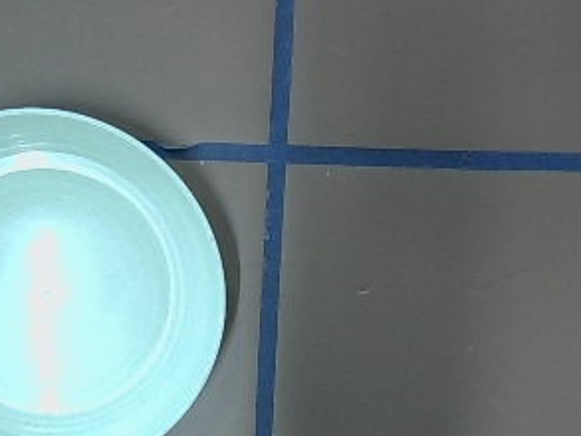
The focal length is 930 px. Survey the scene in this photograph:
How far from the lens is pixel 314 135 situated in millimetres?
504

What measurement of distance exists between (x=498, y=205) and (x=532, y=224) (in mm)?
21

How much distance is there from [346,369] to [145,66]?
19.8 cm

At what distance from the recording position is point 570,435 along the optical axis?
1.727ft

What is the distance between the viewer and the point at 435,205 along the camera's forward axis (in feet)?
1.676

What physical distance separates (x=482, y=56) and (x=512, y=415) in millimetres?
197

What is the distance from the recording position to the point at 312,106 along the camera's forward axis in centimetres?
50.3

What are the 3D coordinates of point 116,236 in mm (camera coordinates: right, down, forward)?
(-94, 10, 497)

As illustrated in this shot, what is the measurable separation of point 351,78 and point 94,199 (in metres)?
0.152

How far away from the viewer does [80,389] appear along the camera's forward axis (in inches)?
19.87

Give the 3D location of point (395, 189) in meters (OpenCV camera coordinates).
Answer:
(0.056, -0.015, 0.509)

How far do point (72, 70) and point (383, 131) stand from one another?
169mm

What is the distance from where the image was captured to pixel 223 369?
0.513 metres

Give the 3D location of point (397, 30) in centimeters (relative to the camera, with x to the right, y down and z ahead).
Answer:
(5.5, -9.8, 50.1)

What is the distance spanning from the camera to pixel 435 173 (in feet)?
1.670

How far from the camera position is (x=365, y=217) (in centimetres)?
50.9

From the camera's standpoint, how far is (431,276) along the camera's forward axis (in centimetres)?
51.4

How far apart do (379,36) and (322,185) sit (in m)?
0.083
